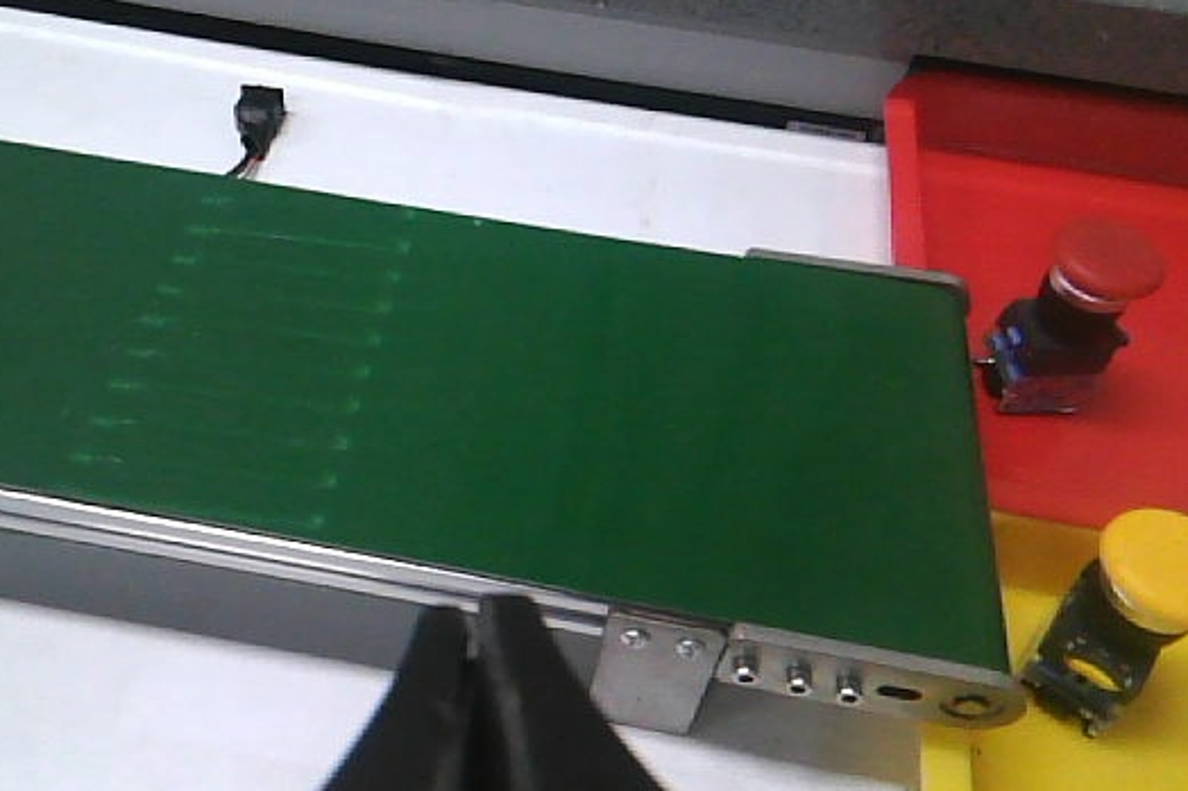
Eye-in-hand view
How much jaw opening does the red-capped button require? [m] Reply in plain English. Answer: The breadth of the red-capped button is about 0.037 m.
Measure how far the red-capped button at (1105, 261) and the red plastic tray at (1000, 159) are from each other. [m] Reply in plain English. Answer: The red-capped button at (1105, 261) and the red plastic tray at (1000, 159) sit about 0.168 m from each other.
Which has the lower depth value, the red plastic tray or the red-capped button? Reply in plain English. Answer: In the depth comparison of the red plastic tray and the red-capped button, the closer one is the red-capped button.
